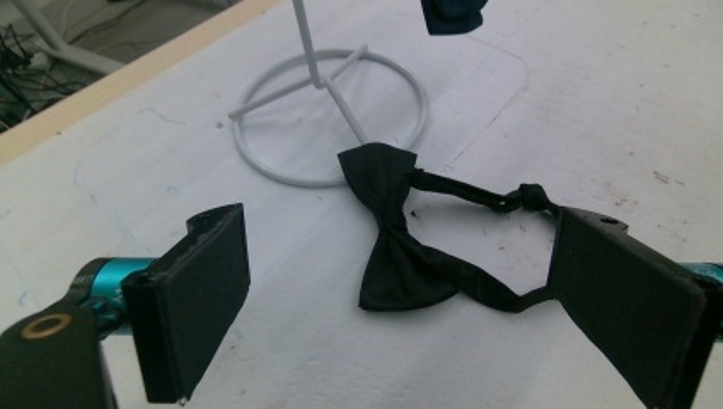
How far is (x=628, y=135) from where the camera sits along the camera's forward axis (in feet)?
0.77

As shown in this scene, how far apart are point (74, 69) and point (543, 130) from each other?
1776 millimetres

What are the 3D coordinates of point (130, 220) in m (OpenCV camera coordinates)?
(-0.142, 0.010, 0.226)

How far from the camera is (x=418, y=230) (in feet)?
0.68

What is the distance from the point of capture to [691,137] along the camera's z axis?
0.23 meters

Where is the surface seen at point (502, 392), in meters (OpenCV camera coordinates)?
(0.061, 0.082, 0.160)

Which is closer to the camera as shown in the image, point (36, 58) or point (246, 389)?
point (246, 389)

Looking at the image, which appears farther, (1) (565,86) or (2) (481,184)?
(1) (565,86)

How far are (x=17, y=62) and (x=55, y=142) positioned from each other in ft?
5.53

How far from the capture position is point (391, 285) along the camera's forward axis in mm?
182

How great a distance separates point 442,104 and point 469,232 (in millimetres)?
104

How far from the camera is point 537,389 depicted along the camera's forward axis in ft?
0.53

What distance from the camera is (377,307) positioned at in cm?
17.8

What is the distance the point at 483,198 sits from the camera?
19.9 centimetres

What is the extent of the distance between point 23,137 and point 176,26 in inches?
60.81

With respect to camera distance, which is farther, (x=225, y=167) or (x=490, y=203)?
(x=225, y=167)

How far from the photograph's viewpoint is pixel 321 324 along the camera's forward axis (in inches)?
7.18

